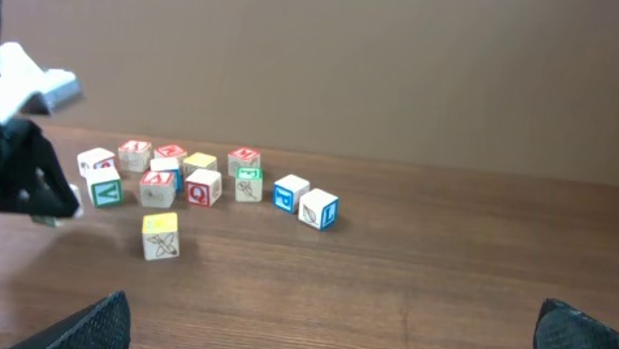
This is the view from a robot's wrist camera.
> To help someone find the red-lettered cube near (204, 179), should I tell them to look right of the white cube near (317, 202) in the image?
no
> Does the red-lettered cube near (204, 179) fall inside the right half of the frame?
no
